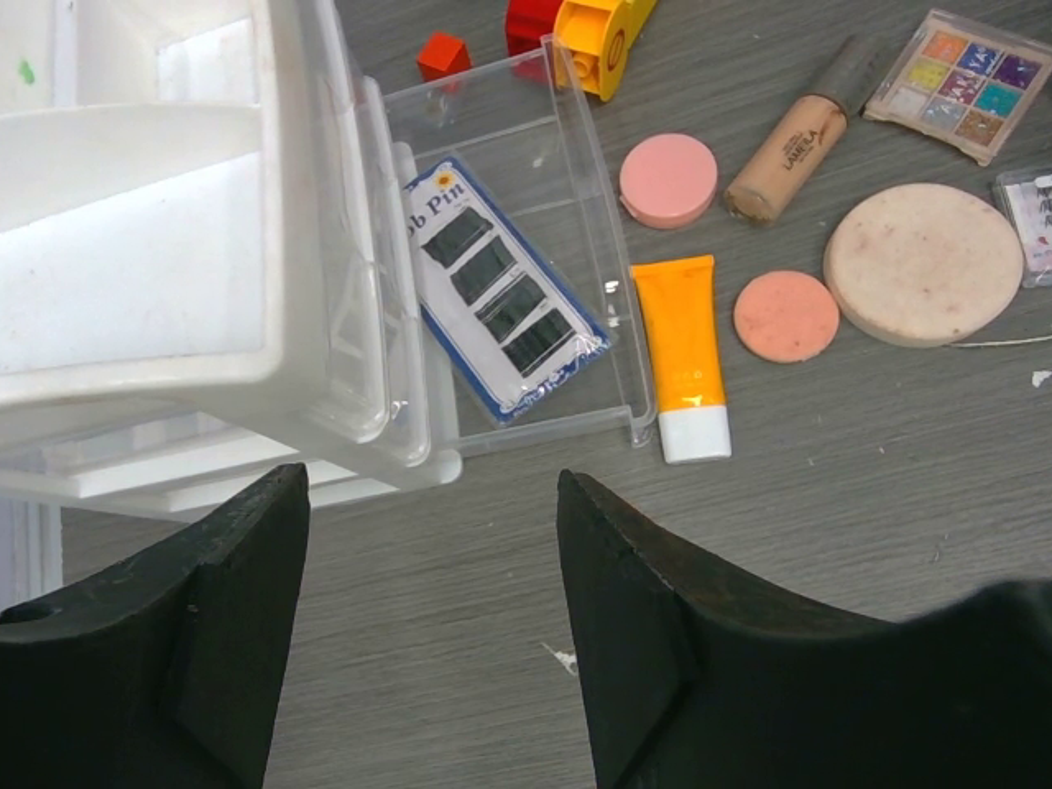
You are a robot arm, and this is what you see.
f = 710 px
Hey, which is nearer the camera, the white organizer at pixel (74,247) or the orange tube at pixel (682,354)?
Pretty sure it's the white organizer.
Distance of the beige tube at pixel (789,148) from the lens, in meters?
The camera is 0.385 meters from the beige tube at pixel (789,148).
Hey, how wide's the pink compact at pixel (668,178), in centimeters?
About 5.5 centimeters, judging by the image.
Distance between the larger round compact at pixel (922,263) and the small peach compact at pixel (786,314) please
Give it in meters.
Around 0.071 meters, point to point.
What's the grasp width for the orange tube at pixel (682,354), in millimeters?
About 35 millimeters, judging by the image.
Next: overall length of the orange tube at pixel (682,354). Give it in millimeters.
Around 116 millimeters long.
